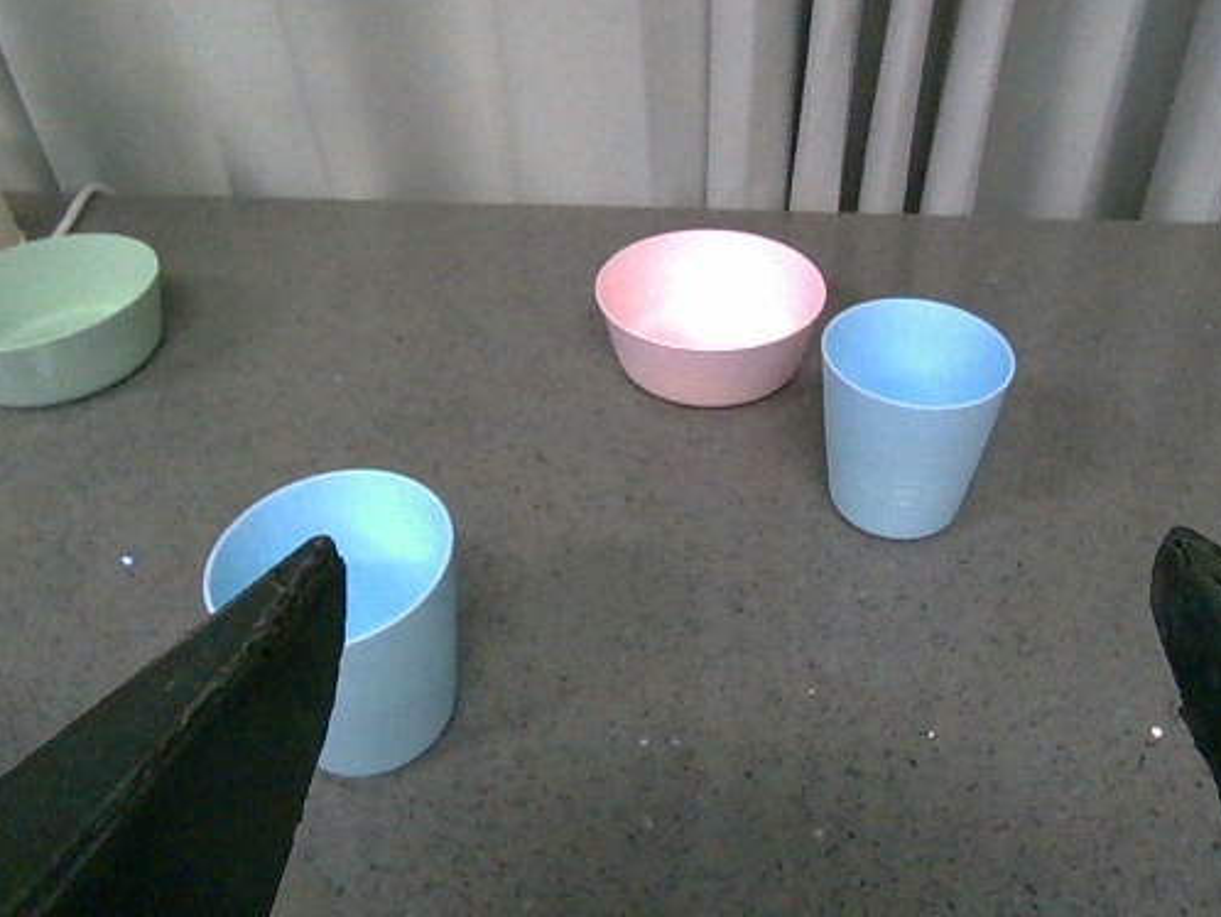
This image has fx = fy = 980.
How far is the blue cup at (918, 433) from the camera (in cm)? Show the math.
Physical span ≈ 10.3 cm
Edge pixels: (918, 300), (918, 538)
Span in pixels = 538 - 300 = 238 px
Depth = focal length · physical span / span in pixels = 980 · 10.3 / 238 = 42.4 cm
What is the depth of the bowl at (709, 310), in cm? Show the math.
Physical span ≈ 11.1 cm
Edge pixels: (606, 317), (817, 317)
Span in pixels = 817 - 606 = 211 px
Depth = focal length · physical span / span in pixels = 980 · 11.1 / 211 = 51.6 cm
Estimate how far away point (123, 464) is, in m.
0.47
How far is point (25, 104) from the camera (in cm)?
69.7
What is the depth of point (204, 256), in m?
0.64
